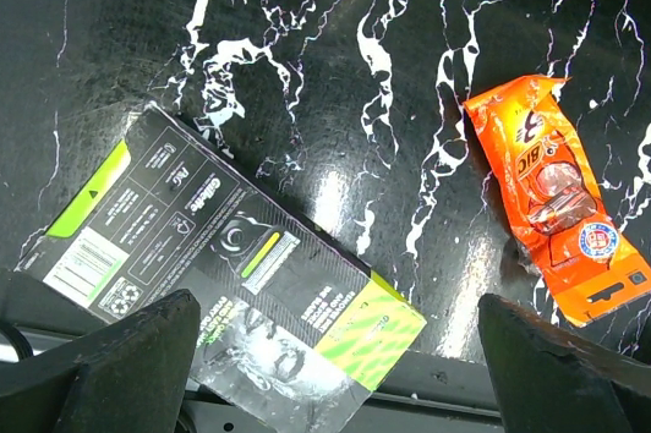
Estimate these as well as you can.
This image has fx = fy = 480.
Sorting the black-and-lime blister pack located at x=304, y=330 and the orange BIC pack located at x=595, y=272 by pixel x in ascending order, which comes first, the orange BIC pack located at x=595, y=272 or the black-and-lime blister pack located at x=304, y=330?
the black-and-lime blister pack
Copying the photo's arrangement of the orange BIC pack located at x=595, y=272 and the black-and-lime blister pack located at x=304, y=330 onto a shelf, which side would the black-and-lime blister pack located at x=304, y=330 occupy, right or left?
left
